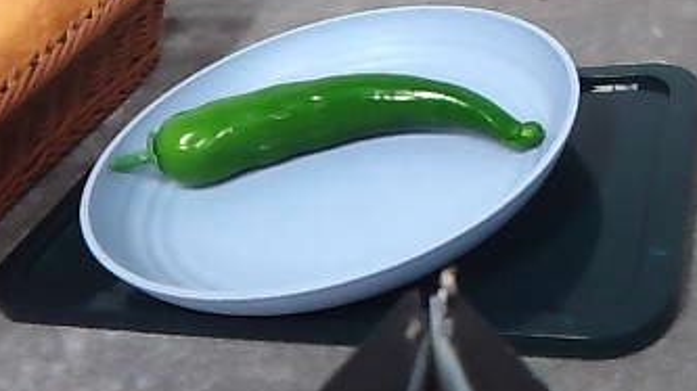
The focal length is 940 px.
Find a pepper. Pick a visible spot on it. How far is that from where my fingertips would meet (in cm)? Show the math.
Where the fingertips would meet: at (438, 361), depth ≈ 12.3 cm
Pepper: at (231, 136), depth ≈ 38.7 cm
Ahead = object depth - fingertip depth = 38.7 - 12.3 = 26.4 cm
Right of the fingertips ≈ -8.3 cm
Down from the fingertips ≈ -2.9 cm
Total distance = √(ahead² + right² + down²) = √(26.4² + (-8.3)² + (-2.9)²) = 27.8 cm
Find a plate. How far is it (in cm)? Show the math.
Pixel: (346, 222)
Edges: (88, 244), (577, 81)
Span in the image = √((577 - 88)² + (244 - 81)²) = 515 px
True span ≈ 19.1 cm
Depth = focal length · true span / span in the image = 940 · 19.1 / 515 = 34.9 cm
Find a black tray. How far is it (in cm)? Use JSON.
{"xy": [578, 279], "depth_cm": 30.9}
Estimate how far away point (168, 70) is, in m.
0.526
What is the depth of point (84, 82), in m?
0.459
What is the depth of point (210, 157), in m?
0.387
